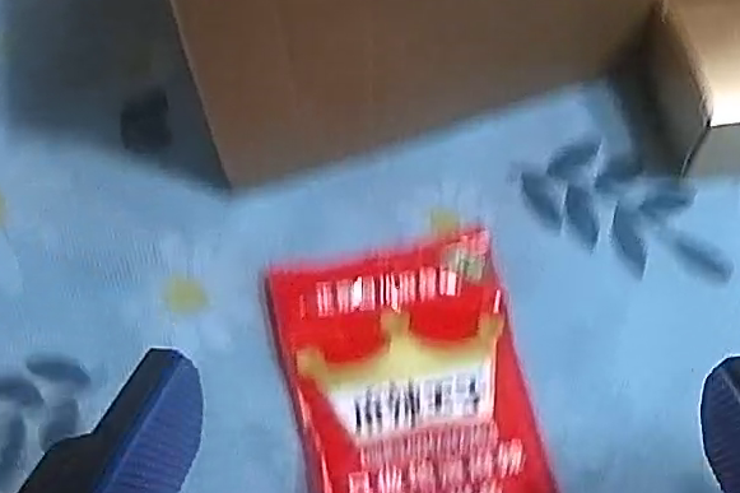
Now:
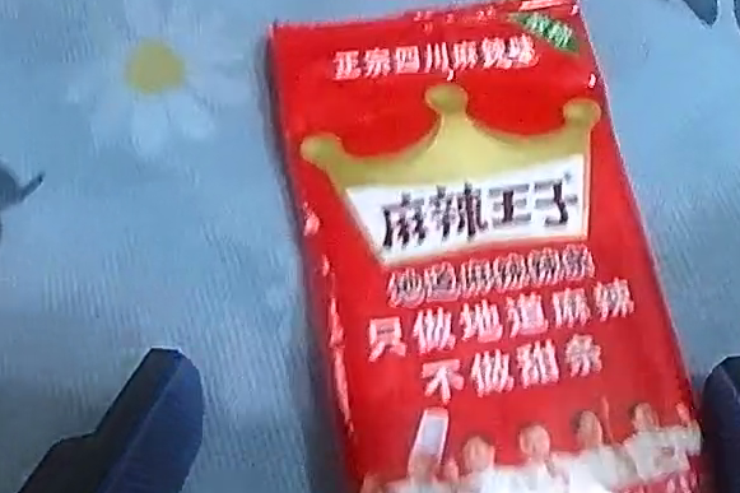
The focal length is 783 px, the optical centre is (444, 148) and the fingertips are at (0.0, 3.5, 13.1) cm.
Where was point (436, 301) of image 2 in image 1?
[391, 461]
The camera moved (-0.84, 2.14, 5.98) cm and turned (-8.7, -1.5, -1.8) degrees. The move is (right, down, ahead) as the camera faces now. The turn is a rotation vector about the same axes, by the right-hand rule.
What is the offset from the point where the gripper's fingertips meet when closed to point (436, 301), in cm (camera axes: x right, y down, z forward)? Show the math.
Same point in image 1: (391, 461)
Lens distortion: too large to triangulate
Estimated depth: about 11.4 cm
Right of the camera = (x - centre x) * depth / focal length = (436 - 444) * 11.4 / 783 = -0.1 cm
Down from the camera = (y - centre y) * depth / focal length = (301 - 148) * 11.4 / 783 = 2.2 cm
From the fingertips = (right, down, depth) - fingertips = (-0.1, 2.2, 11.4) - (0.0, 3.5, 13.1) = (-0.1, -1.3, -1.7) cm
If I closed now, would that point be between the fingertips? maybe
